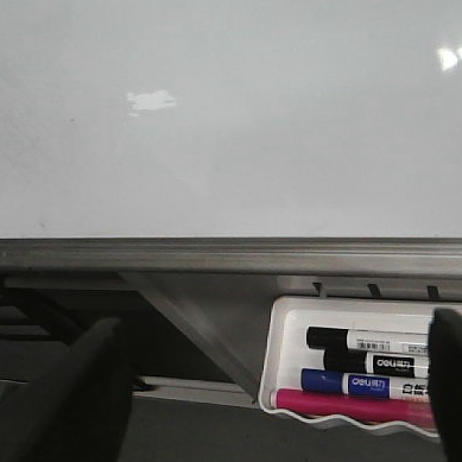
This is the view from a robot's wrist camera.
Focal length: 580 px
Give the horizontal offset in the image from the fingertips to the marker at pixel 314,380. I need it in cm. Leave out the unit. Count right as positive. 3.1
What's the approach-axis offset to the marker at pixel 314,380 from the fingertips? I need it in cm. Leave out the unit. 24.7
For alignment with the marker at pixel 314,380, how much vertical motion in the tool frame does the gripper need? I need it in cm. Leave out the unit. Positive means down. 19.9
